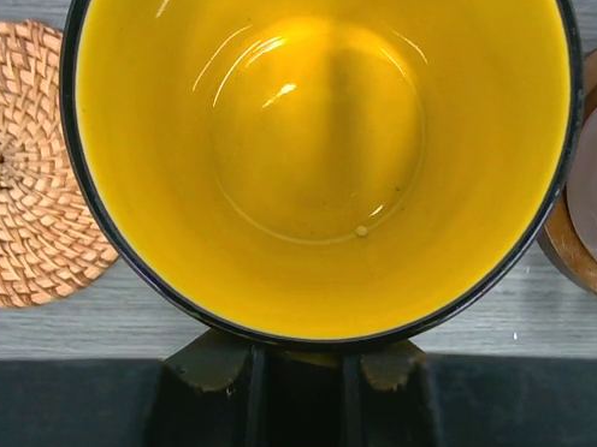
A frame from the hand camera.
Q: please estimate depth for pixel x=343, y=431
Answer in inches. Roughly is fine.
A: 3 inches
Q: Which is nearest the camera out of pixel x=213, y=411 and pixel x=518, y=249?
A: pixel x=213, y=411
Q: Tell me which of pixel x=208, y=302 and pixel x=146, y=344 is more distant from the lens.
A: pixel x=146, y=344
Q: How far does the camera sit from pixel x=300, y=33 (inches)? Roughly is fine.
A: 5 inches
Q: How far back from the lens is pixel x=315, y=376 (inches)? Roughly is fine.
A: 4 inches
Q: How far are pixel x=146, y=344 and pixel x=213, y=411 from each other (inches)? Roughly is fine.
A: 5 inches
